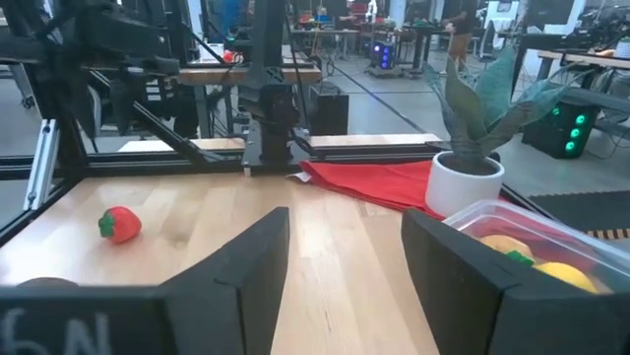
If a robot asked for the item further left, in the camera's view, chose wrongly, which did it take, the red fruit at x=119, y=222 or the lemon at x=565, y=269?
the lemon
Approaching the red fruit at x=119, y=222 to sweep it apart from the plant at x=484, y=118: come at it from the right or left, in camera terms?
right
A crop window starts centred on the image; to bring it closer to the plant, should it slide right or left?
right
